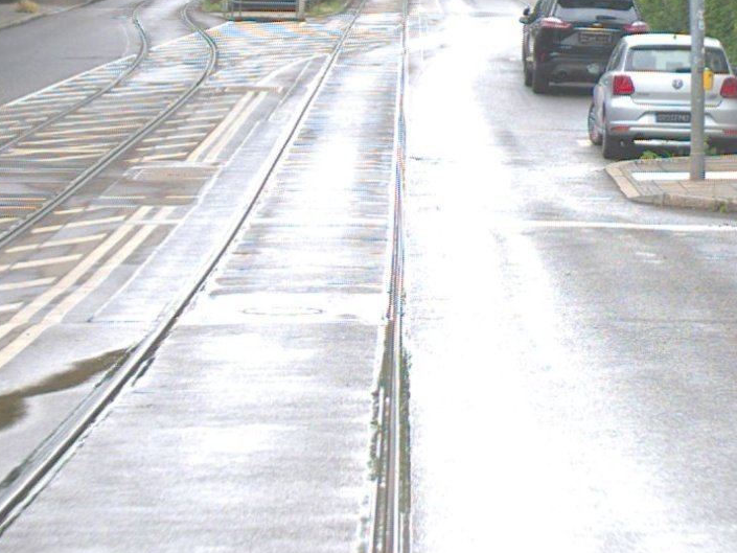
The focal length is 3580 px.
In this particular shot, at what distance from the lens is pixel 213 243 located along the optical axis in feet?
97.8

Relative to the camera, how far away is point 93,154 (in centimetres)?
4170

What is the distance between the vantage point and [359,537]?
12564 millimetres

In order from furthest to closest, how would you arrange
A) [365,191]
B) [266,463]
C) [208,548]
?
[365,191] → [266,463] → [208,548]

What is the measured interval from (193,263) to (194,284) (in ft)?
6.72

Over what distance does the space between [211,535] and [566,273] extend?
14281mm

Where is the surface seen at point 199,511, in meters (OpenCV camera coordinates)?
(-0.63, 0.87, 13.38)

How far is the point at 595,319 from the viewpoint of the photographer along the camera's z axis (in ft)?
76.2

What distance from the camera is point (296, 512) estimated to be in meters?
13.3

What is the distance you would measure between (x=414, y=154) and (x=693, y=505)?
27.9m

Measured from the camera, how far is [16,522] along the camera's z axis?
13.2 m

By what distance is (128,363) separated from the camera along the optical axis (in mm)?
20038

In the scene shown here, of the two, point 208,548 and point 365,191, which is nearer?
point 208,548

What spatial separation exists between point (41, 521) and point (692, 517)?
2.40 metres

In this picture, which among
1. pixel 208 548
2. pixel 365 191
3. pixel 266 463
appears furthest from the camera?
pixel 365 191

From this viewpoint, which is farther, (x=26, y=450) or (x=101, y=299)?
(x=101, y=299)

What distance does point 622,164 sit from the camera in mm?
39880

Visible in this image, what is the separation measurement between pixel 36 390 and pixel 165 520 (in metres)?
5.77

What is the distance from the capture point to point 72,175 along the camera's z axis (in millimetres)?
37987

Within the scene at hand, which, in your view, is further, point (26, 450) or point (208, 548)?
point (26, 450)

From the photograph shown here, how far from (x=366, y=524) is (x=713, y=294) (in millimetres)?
12394

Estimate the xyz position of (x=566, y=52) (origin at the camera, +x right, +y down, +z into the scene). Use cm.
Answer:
(319, -358, 5758)

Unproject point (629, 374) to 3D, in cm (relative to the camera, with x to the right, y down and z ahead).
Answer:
(143, 53, 1956)
